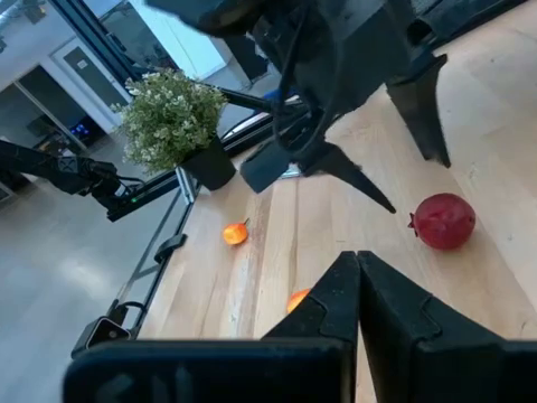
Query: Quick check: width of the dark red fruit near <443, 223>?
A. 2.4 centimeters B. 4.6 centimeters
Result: B
